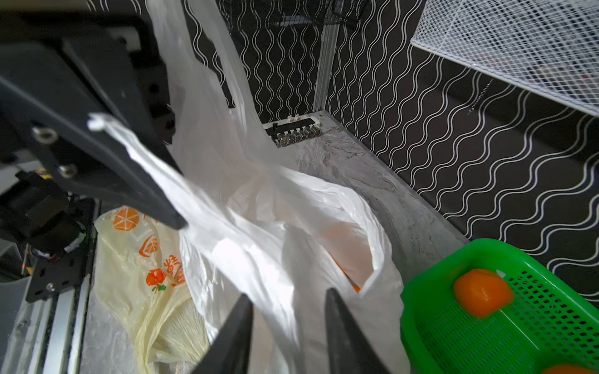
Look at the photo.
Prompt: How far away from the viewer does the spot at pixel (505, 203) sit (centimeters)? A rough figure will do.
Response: Around 42 centimeters

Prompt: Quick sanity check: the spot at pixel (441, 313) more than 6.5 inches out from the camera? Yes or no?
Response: Yes

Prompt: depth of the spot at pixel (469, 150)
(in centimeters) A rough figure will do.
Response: Around 45 centimeters

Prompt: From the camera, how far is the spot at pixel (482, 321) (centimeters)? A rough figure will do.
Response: Around 36 centimeters

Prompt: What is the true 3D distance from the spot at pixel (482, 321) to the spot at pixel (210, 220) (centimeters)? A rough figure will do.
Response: Around 49 centimeters

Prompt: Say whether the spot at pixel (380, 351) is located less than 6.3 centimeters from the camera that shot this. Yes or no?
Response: No

